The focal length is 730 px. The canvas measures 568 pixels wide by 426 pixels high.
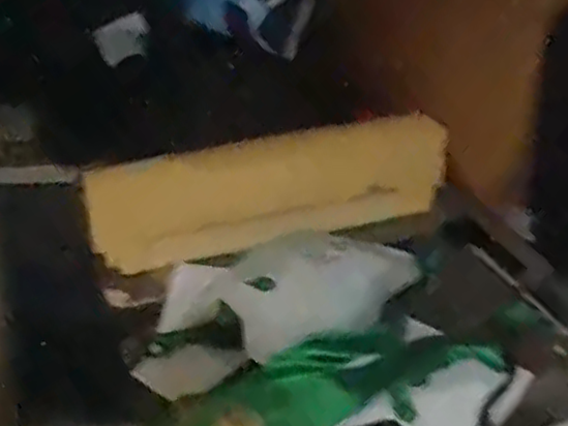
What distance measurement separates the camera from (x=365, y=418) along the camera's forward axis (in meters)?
0.80

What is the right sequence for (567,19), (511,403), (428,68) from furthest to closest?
(428,68)
(567,19)
(511,403)

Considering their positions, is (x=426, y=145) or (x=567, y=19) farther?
(x=426, y=145)

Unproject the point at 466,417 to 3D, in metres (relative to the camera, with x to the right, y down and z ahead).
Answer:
(0.201, 0.226, 0.816)

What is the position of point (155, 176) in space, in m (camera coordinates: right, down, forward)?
(-0.179, -0.051, 1.006)

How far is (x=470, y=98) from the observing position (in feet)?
3.55

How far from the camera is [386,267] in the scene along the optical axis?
0.90 m

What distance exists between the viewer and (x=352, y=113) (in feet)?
3.72

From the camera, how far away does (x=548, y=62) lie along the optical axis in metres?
0.99

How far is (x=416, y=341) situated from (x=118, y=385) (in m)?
0.37

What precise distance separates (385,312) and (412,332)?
0.05m

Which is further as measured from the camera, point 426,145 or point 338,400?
point 426,145

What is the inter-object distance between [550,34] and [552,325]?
38.4 centimetres

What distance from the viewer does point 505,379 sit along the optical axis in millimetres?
863

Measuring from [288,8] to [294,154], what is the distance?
0.21 metres

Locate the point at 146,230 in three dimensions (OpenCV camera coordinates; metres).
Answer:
(-0.192, 0.024, 1.011)

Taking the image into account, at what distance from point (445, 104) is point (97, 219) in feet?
1.77

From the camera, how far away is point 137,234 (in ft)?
3.29

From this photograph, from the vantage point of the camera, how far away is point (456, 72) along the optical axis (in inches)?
42.36

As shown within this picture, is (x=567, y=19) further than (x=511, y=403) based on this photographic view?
Yes

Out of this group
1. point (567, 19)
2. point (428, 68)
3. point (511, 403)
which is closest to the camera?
point (511, 403)

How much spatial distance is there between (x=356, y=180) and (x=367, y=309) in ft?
0.95

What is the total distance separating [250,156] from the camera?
41.97 inches
